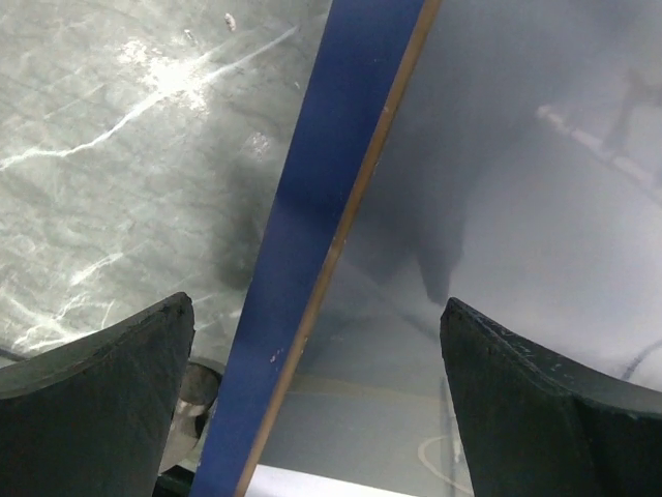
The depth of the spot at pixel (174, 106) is 0.134 meters.
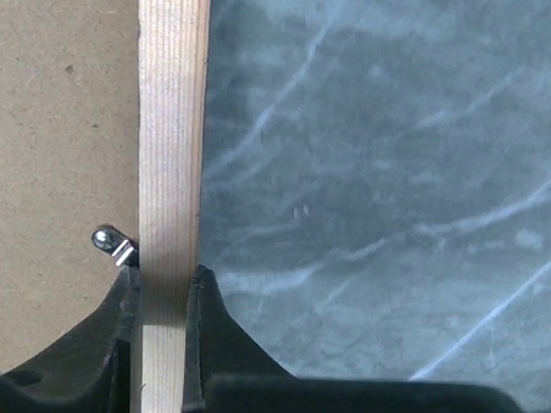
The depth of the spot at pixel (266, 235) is 0.157 meters.
